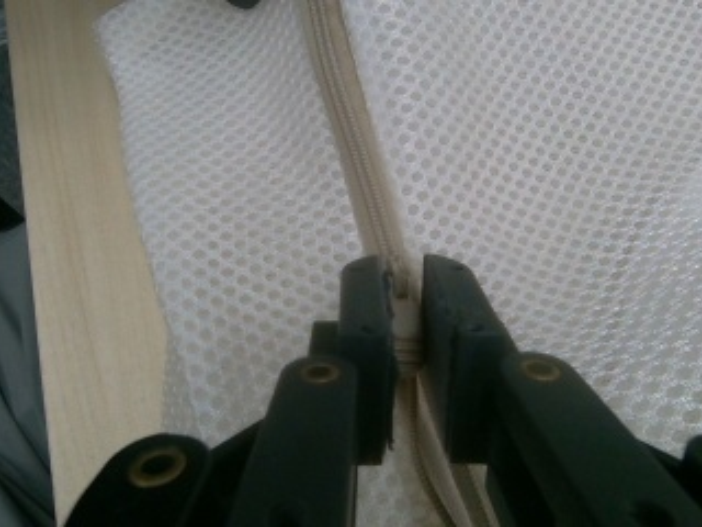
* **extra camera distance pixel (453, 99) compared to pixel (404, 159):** 2.3 cm
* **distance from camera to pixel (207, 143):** 15.2 cm
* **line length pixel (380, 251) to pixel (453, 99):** 6.1 cm
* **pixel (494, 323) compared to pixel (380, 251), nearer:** pixel (494, 323)
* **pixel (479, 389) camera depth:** 7.3 cm
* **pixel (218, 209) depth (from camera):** 14.2 cm
